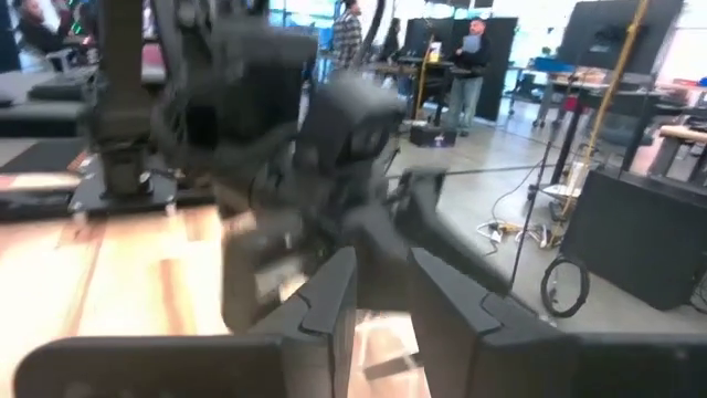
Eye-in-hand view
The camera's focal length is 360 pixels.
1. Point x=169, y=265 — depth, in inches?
15.6 in
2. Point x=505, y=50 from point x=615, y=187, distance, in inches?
117.6 in
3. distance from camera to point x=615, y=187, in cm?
195.9 cm
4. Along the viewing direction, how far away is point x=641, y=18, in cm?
215.4 cm
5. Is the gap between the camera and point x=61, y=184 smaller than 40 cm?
no
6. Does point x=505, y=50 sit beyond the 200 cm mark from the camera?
yes
